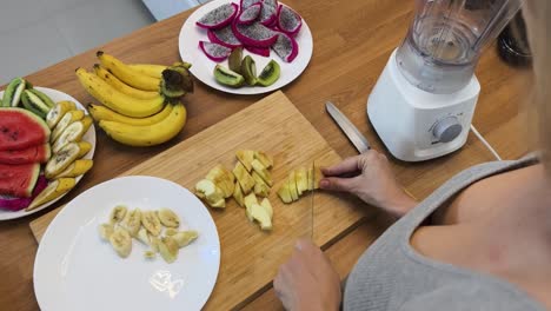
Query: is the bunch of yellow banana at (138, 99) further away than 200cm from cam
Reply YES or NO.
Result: NO
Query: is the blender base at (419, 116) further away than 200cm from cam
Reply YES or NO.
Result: NO
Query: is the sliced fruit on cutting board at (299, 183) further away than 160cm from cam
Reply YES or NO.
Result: NO
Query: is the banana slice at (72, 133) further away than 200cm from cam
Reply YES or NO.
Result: NO
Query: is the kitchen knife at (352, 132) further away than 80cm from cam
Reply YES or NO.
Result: YES
